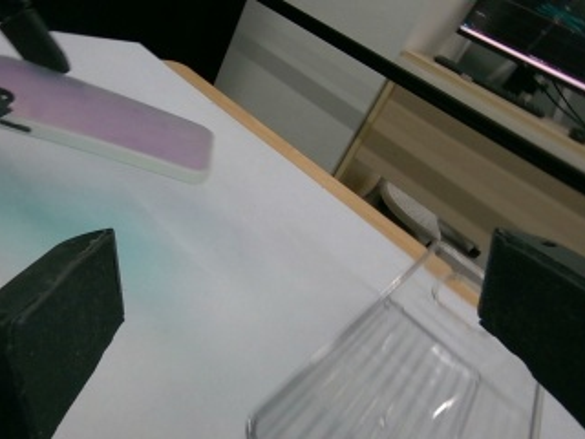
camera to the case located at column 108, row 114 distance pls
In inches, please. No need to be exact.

Approximately 9 in.

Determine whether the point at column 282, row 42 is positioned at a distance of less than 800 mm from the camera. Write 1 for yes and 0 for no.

0

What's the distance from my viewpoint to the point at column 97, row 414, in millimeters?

Approximately 184 mm.

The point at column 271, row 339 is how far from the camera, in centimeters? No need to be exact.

Approximately 27 cm.

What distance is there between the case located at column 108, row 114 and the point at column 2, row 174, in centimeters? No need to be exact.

Approximately 11 cm.

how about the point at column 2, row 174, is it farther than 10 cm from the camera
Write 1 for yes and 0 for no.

1

